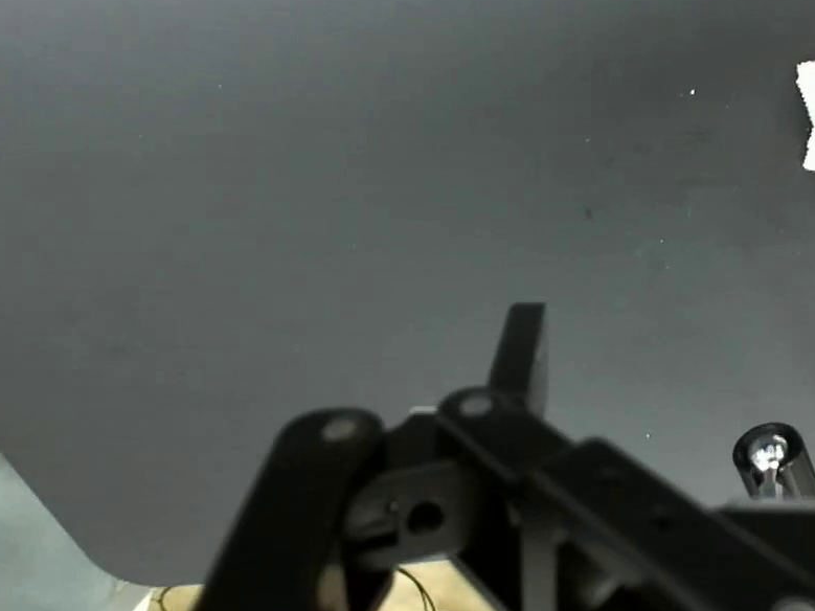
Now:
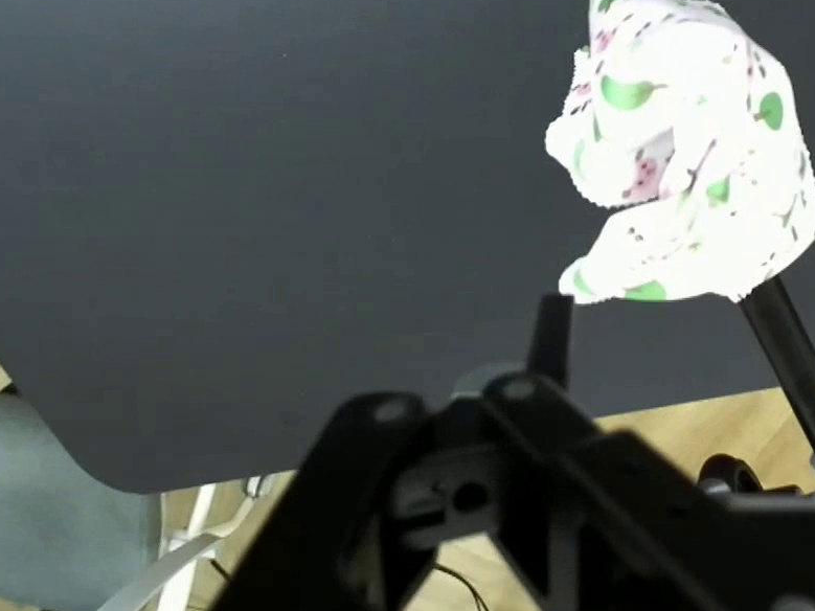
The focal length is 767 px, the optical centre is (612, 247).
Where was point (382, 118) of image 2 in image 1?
[445, 305]
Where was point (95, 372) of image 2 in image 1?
[123, 488]
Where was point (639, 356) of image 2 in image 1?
hidden
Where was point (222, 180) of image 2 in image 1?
[279, 342]
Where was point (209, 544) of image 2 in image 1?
hidden
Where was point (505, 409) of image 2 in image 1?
on the gripper
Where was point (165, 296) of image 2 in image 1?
[206, 431]
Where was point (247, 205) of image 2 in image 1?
[301, 364]
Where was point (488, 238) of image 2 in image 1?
hidden
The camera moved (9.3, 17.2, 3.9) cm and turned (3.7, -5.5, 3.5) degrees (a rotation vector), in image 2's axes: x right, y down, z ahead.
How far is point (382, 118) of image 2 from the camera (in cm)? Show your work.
Same point in image 1: (445, 305)
Lens distortion: small
With the camera's turn undone = (445, 305) rotated by (-3.7, 5.5, -3.5) degrees = (525, 362)
Shift in y = 362 - 118 = 244 px
Pixels from centre = 362 - 247 = 115 px
Depth = (focal length * move down - pixels from centre * move ahead) / shift = (767 * 17.2 - 115 * 3.9) / 244 = (13192.4 - 448.5) / 244 = 12743.9 / 244 = 52.2 cm
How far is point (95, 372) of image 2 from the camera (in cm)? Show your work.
Same point in image 1: (123, 488)
Lens distortion: small
With the camera's turn undone = (123, 488) rotated by (-3.7, 5.5, -3.5) degrees = (227, 556)
Shift in y = 556 - 372 = 184 px
Pixels from centre = 556 - 247 = 309 px
Depth = (focal length * move down - pixels from centre * move ahead) / shift = (767 * 17.2 - 309 * 3.9) / 184 = (13192.4 - 1205.1) / 184 = 11987.3 / 184 = 65.1 cm
